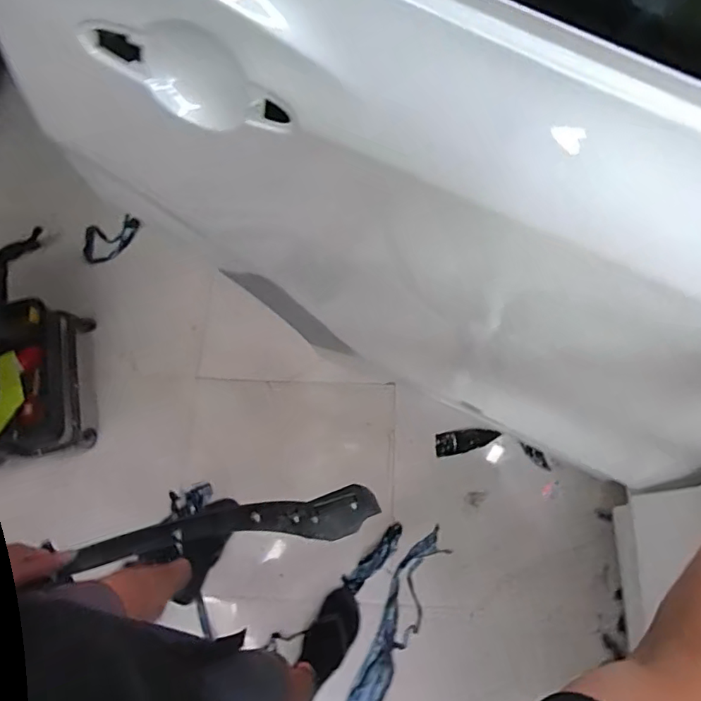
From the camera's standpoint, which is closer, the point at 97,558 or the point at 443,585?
the point at 97,558

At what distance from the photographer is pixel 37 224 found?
1.82 meters

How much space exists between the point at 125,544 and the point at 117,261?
136.8cm

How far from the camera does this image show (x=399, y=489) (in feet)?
5.02

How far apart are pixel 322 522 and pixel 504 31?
880mm

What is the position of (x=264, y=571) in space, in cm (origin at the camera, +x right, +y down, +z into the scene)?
(-23.1, 59.6, 144.3)

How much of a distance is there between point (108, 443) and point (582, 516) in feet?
4.65

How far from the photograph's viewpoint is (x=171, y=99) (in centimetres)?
56.2

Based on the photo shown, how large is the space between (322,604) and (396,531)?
0.26m

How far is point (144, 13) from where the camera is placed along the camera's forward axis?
52.6 cm

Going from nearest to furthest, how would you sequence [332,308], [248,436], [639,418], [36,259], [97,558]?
[97,558] → [639,418] → [332,308] → [248,436] → [36,259]

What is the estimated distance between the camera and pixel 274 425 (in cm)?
167.0

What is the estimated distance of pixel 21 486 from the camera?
1586 millimetres

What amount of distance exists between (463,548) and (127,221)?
147.9cm

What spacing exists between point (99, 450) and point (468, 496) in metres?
1.12

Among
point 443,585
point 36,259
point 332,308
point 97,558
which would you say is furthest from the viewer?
point 36,259

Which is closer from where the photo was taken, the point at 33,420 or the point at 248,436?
the point at 33,420

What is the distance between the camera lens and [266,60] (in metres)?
0.52

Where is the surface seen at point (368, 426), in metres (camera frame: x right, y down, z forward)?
(0.054, 0.227, 1.601)

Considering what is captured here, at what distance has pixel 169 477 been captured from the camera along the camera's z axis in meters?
1.65

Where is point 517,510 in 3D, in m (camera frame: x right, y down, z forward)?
(0.460, 0.443, 1.479)

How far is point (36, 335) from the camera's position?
1.52 m

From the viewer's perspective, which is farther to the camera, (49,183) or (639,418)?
(49,183)
